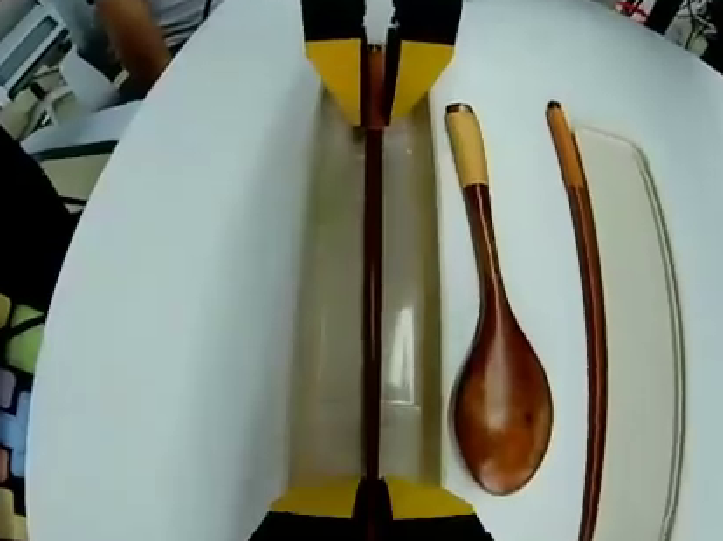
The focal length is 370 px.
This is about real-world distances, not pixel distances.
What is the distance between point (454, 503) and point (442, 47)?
0.149 m

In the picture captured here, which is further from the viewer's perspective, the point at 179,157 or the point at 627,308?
the point at 179,157

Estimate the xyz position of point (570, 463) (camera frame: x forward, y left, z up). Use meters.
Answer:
(0.116, -0.084, -0.076)

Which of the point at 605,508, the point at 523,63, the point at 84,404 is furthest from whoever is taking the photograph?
the point at 523,63

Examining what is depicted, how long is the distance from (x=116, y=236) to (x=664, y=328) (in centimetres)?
27.9

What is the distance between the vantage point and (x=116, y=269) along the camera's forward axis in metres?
0.152

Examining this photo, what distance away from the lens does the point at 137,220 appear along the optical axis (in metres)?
0.162

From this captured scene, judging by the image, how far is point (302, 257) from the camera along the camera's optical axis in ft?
0.487

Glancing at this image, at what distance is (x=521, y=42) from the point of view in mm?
209

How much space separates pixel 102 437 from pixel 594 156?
0.945 feet

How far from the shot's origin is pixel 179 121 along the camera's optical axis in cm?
18.6

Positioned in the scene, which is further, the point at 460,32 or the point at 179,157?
the point at 460,32

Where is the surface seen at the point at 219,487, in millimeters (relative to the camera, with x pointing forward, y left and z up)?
(117, 57, -83)

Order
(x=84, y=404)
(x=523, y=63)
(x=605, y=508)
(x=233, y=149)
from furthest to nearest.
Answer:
(x=523, y=63), (x=233, y=149), (x=84, y=404), (x=605, y=508)

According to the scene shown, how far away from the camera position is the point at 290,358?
13.5cm

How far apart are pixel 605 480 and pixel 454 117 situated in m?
0.184

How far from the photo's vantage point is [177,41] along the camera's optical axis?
45.2 cm

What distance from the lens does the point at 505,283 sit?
144mm

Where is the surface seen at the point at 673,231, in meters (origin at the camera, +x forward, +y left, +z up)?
(0.154, -0.176, 0.029)

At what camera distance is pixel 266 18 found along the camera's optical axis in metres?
0.224

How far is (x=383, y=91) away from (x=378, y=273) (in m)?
0.082

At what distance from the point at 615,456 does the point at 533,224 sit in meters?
0.111

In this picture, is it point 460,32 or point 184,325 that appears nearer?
point 184,325
